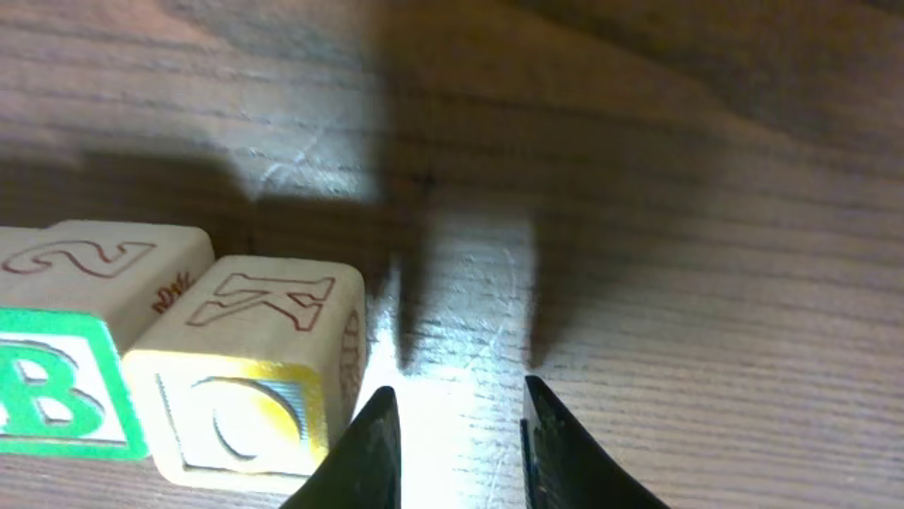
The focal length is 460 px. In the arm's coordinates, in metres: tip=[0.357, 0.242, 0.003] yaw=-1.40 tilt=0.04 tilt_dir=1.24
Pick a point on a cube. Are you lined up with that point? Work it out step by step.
Cube: at (95, 275)
Spot straight below the gripper: (448, 383)
Offset right in the image ≈ -0.056 m
Offset up in the image ≈ 0.037 m
Image right, in the arm's axes = (cos(yaw), sin(yaw)) = (cos(-1.40), sin(-1.40)) = (0.170, -0.985)
Image up, in the arm's axes = (-sin(yaw), cos(yaw)) = (0.985, 0.170)
Move = offset right * image right + offset up * image up = -0.056 * (0.170, -0.985) + 0.037 * (0.985, 0.170) = (0.027, 0.061) m
Target = tip + move = (0.357, 0.242) + (0.027, 0.061) = (0.384, 0.303) m
Length of the move = sqrt(0.027^2 + 0.061^2) = 0.067 m
Lined up (within 0.02 m)? 0.067 >= 0.02, so no
